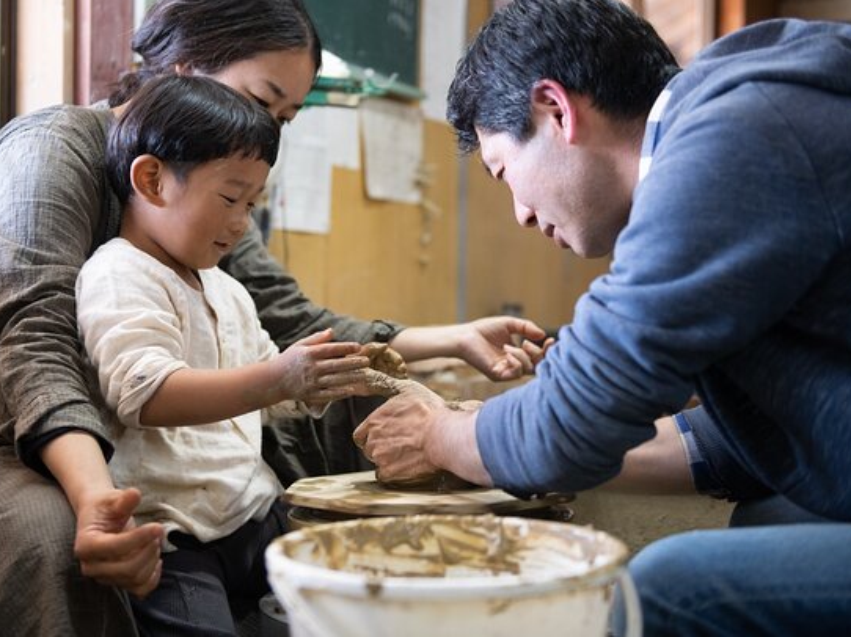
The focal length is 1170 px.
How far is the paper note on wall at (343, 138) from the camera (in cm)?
413.7
